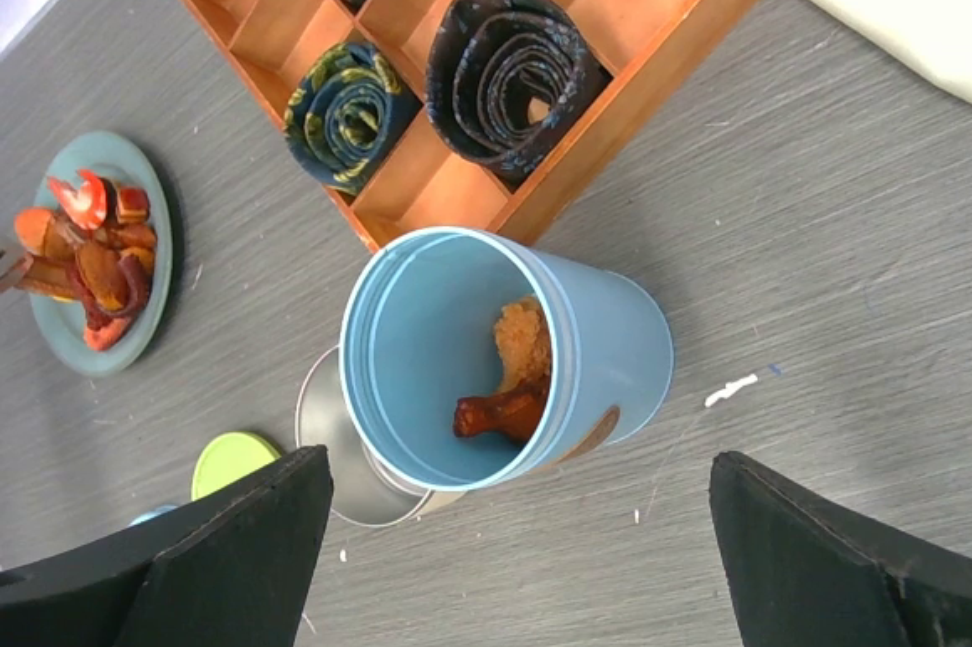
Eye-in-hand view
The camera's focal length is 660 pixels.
How far left/right must the TCP travel to sit in line with the orange tray seen at (x=429, y=191) in meters? Format: JSON Count right as positive.
Answer: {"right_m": -0.063}
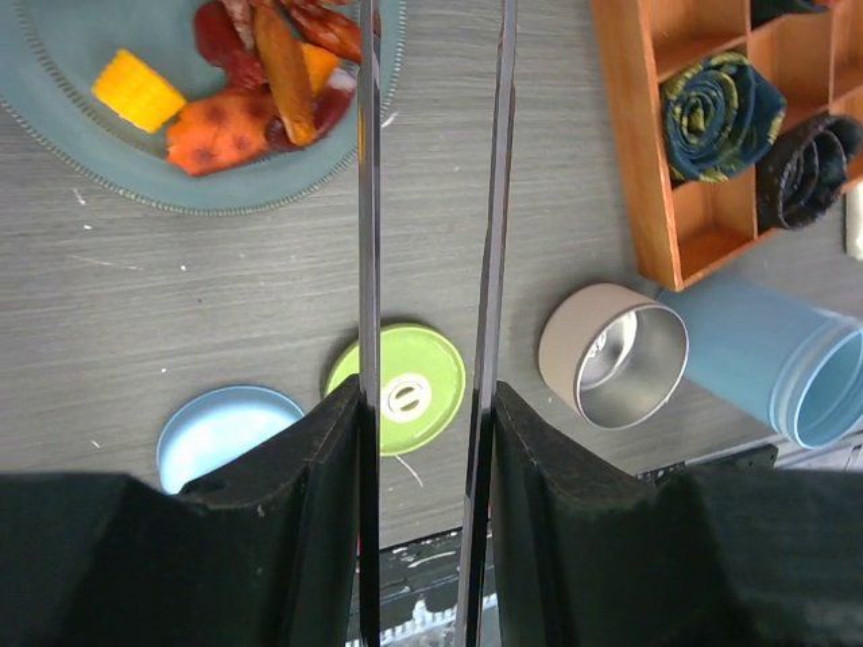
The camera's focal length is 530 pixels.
How far left/right must the TCP travel to sit in line with the teal plate seen at (x=58, y=46) in meters? Format: JSON Use signs: + is right.
Answer: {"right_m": -0.185}
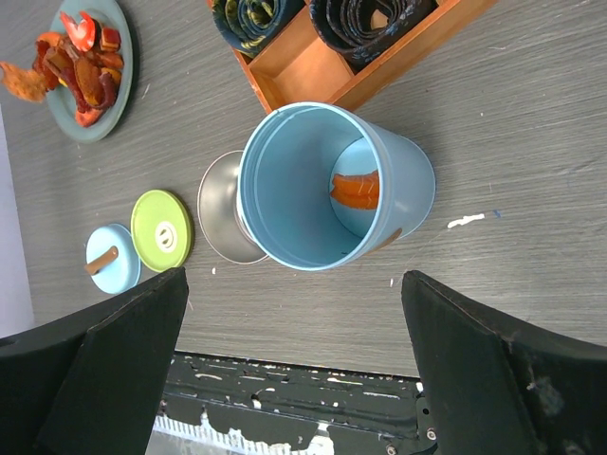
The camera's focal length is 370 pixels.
How far left/right must the TCP travel to sit in line with the food seen at (x=355, y=191) in meters? Format: JSON Use signs: + is right.
Answer: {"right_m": 0.056}
